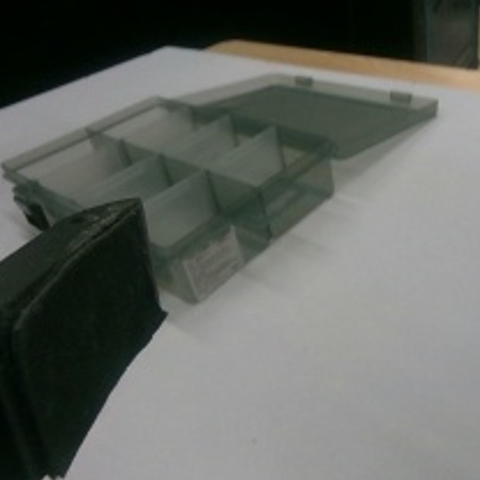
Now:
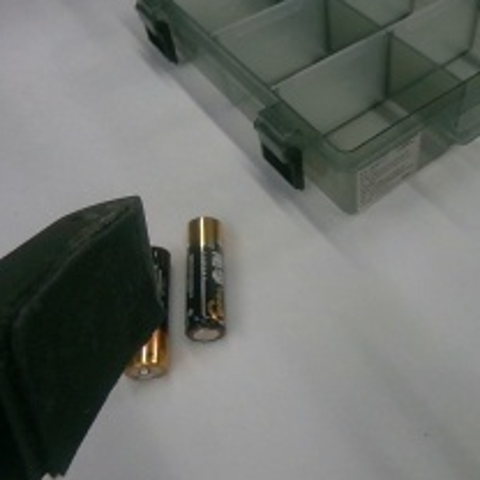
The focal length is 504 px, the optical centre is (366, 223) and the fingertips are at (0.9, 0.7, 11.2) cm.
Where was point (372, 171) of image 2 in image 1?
[199, 263]
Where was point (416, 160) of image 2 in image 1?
[239, 253]
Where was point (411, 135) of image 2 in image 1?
[225, 231]
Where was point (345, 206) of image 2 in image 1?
[187, 298]
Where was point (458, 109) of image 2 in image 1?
[261, 210]
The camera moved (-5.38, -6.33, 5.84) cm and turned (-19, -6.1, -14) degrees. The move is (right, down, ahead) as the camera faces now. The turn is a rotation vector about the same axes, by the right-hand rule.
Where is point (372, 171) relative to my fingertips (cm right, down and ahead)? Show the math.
In image 1: (199, 263)
Lens distortion: small
Without the rotation = (199, 263) rotated by (19, 6.1, 14) degrees = (267, 59)
Shift in y = 59 - 171 = -112 px
Pixels from centre = 59 - 223 = -164 px
Depth = (focal length * move down - pixels from centre * move ahead) / shift = (504 * (-6.33) - (-164) * 5.84) / (-112) = (-3190.32 - (-957.76)) / (-112) = -2232.56 / (-112) = 19.9 cm
Right of the camera = (x - centre x) * depth / focal length = (372 - 366) * 19.9 / 504 = 0.2 cm
Down from the camera = (y - centre y) * depth / focal length = (171 - 223) * 19.9 / 504 = -2.1 cm
From the fingertips = (right, down, depth) - fingertips = (0.2, -2.1, 19.9) - (0.9, 0.7, 11.2) = (-0.7, -2.8, 8.7) cm
Between the fingers? no
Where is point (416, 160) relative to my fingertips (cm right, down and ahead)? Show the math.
In image 1: (239, 253)
Lens distortion: small
Without the rotation = (239, 253) rotated by (19, 6.1, 14) degrees = (308, 59)
Shift in x = 308 - 416 = -108 px
Pixels from centre = 308 - 366 = -58 px
Depth = (focal length * move right - pixels from centre * move ahead) / shift = (504 * (-5.38) - (-58) * 5.84) / (-108) = (-2711.52 - (-338.72)) / (-108) = -2372.8 / (-108) = 22.0 cm
Right of the camera = (x - centre x) * depth / focal length = (416 - 366) * 22.0 / 504 = 2.2 cm
Down from the camera = (y - centre y) * depth / focal length = (160 - 223) * 22.0 / 504 = -2.8 cm
From the fingertips = (right, down, depth) - fingertips = (2.2, -2.8, 22.0) - (0.9, 0.7, 11.2) = (1.3, -3.5, 10.8) cm
Between the fingers? no
